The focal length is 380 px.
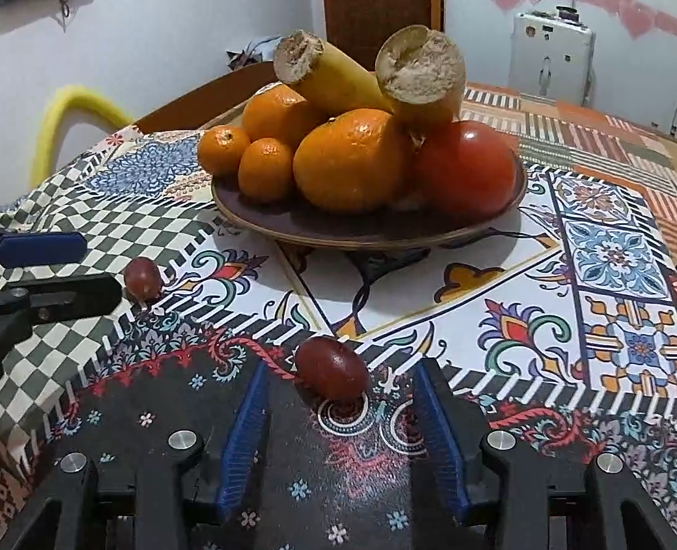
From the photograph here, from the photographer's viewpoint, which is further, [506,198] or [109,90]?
[109,90]

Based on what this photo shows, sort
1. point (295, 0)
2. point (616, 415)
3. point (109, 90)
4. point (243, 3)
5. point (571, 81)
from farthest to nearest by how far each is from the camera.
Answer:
point (295, 0)
point (243, 3)
point (571, 81)
point (109, 90)
point (616, 415)

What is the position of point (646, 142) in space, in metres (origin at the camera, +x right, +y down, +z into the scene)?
(0.928, -0.403, 0.810)

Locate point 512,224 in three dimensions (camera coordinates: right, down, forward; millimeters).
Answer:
(103, -30, 208)

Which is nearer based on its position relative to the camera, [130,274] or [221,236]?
[130,274]

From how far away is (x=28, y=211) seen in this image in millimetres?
311

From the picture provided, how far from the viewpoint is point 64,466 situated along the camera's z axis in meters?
0.060

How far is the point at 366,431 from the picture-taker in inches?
4.76

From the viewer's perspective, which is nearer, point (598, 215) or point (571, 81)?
point (598, 215)

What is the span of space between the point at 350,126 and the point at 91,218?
8.72 inches

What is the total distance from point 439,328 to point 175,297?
127 mm

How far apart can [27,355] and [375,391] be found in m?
0.180

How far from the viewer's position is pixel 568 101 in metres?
1.324

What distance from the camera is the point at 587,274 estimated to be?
17.2cm

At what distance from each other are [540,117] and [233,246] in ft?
3.303

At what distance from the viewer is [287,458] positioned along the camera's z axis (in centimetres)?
11.4

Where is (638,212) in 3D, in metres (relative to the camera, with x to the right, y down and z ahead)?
(0.221, -0.046, 0.212)

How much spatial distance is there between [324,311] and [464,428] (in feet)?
0.302

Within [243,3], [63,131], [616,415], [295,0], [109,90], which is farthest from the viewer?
[295,0]

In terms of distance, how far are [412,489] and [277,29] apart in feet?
8.440

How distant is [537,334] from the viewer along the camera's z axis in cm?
14.7

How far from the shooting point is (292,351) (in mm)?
148

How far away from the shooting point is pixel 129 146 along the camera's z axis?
0.381 meters
